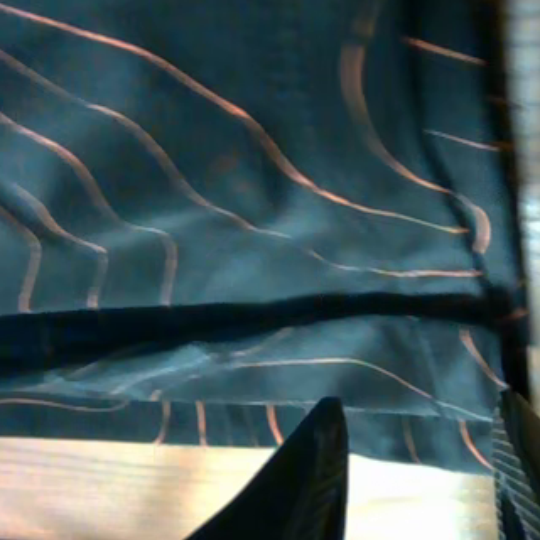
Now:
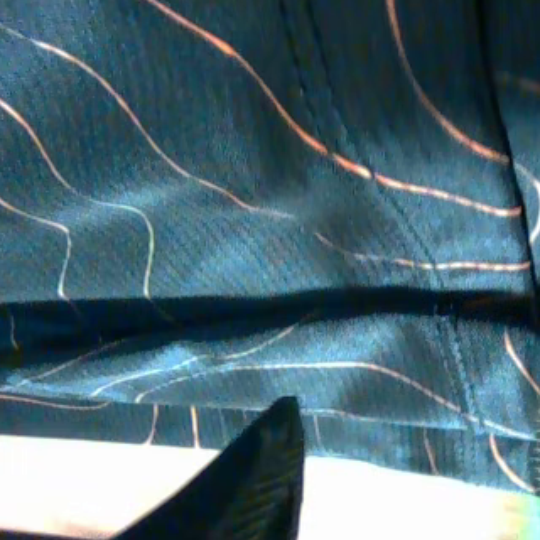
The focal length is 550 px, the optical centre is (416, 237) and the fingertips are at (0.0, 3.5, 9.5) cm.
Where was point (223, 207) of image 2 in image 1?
[233, 229]
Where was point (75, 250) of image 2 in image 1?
[109, 267]
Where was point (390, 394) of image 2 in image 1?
[372, 385]
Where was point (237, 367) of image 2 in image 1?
[242, 364]
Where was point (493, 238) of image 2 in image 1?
[449, 251]
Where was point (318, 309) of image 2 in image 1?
[310, 313]
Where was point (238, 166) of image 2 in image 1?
[247, 197]
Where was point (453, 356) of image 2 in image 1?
[423, 352]
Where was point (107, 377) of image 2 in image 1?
[130, 374]
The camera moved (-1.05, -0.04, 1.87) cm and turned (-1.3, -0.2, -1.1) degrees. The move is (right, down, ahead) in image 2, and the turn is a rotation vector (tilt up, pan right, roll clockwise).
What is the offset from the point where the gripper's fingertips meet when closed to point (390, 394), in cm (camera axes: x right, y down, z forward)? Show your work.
In image 1: (372, 385)
Lens distortion: small
With the camera's turn undone = (372, 385) rotated by (1.3, 0.2, 1.1) degrees = (371, 371)
Shift in y = 371 - 394 = -23 px
Pixels from centre = 371 - 237 = 134 px
Depth = (focal length · move down - pixels from centre · move ahead) / shift = (550 · (-0.04) - 134 · 1.87) / (-23) = (-22 - 250.58) / (-23) = -272.58 / (-23) = 11.9 cm
Right of the camera = (x - centre x) · depth / focal length = (390 - 416) · 11.9 / 550 = -0.6 cm
Down from the camera = (y - centre y) · depth / focal length = (394 - 237) · 11.9 / 550 = 3.4 cm
Offset = (right, down, depth) - fingertips = (-0.6, 3.4, 11.9) - (0.0, 3.5, 9.5) = (-0.6, -0.1, 2.4) cm
Between the fingers? no
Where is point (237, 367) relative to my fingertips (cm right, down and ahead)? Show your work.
In image 1: (242, 364)
Lens distortion: small
With the camera's turn undone = (242, 364) rotated by (1.3, 0.2, 1.1) degrees = (243, 347)
Shift in y = 347 - 367 = -20 px
Pixels from centre = 347 - 237 = 110 px
Depth = (focal length · move down - pixels from centre · move ahead) / shift = (550 · (-0.04) - 110 · 1.87) / (-20) = (-22 - 205.7) / (-20) = -227.7 / (-20) = 11.4 cm
Right of the camera = (x - centre x) · depth / focal length = (237 - 416) · 11.4 / 550 = -3.7 cm
Down from the camera = (y - centre y) · depth / focal length = (367 - 237) · 11.4 / 550 = 2.7 cm
Offset = (right, down, depth) - fingertips = (-3.7, 2.7, 11.4) - (0.0, 3.5, 9.5) = (-3.7, -0.8, 1.9) cm
Between the fingers? no
